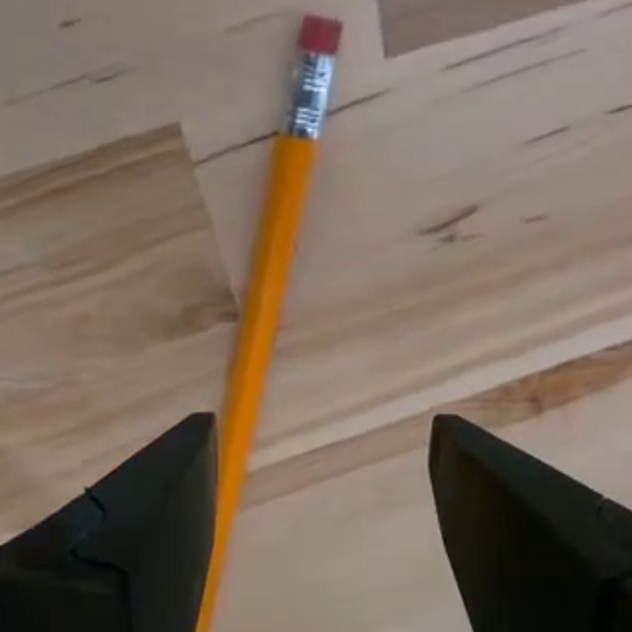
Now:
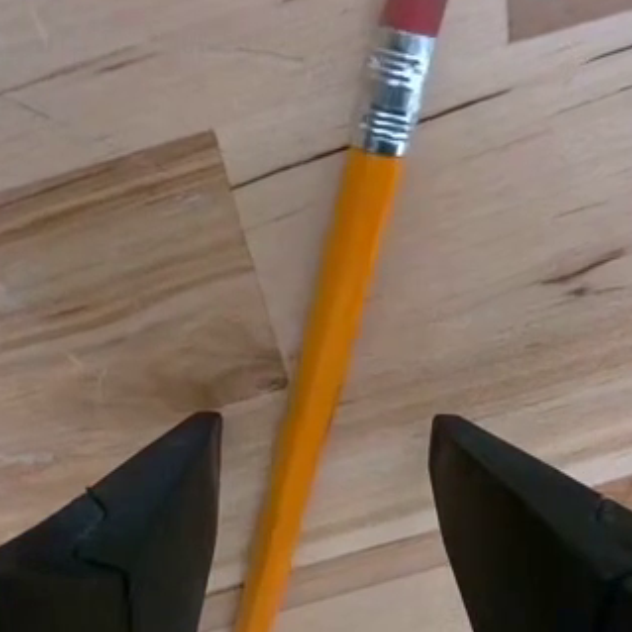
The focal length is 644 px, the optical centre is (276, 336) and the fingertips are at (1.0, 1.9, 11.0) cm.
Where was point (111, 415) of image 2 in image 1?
[104, 346]
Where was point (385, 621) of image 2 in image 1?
[327, 515]
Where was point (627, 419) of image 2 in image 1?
[494, 337]
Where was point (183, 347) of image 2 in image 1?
[158, 288]
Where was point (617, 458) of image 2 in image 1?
[491, 370]
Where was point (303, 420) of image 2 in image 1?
[252, 348]
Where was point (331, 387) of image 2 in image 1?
[272, 322]
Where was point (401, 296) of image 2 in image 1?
[319, 244]
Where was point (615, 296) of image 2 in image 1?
[476, 241]
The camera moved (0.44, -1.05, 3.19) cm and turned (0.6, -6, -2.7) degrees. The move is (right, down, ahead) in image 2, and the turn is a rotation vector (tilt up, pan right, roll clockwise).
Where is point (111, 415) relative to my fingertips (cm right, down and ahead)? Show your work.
Match in image 1: (104, 346)
Lens distortion: small
Corrected for the turn = (104, 346) rotated by (-0.6, 6, 2.7) degrees = (174, 346)
Parallax in y = 346 − 415 = -69 px
Pixels from centre = 346 − 336 = 10 px
Depth = (focal length × move down − pixels from centre × move ahead) ÷ parallax = (644 × (-1.05) − 10 × 3.19) ÷ (-69) = (-676.2 − 31.9) ÷ (-69) = -708.1 ÷ (-69) = 10.3 cm
Right of the camera = (x − centre x) × depth ÷ focal length = (111 − 276) × 10.3 ÷ 644 = -2.6 cm
Down from the camera = (y − centre y) × depth ÷ focal length = (415 − 336) × 10.3 ÷ 644 = 1.3 cm
Offset = (right, down, depth) − fingertips = (-2.6, 1.3, 10.3) − (1.0, 1.9, 11.0) = (-3.6, -0.6, -0.7) cm
Between the fingers? maybe
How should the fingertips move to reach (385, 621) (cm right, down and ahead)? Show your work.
Match in image 1: (327, 515)
Lens distortion: small
Corrected for the turn = (327, 515) rotated by (-0.6, 6, 2.7) degrees = (387, 529)
Parallax in y = 529 − 621 = -92 px
Pixels from centre = 529 − 336 = 193 px
Depth = (focal length × move down − pixels from centre × move ahead) ÷ parallax = (644 × (-1.05) − 193 × 3.19) ÷ (-92) = (-676.2 − 615.67) ÷ (-92) = -1291.87 ÷ (-92) = 14.0 cm
Right of the camera = (x − centre x) × depth ÷ focal length = (385 − 276) × 14.0 ÷ 644 = 2.4 cm
Down from the camera = (y − centre y) × depth ÷ focal length = (621 − 336) × 14.0 ÷ 644 = 6.2 cm
Offset = (right, down, depth) − fingertips = (2.4, 6.2, 14.0) − (1.0, 1.9, 11.0) = (1.4, 4.3, 3.0) cm
Between the fingers? no
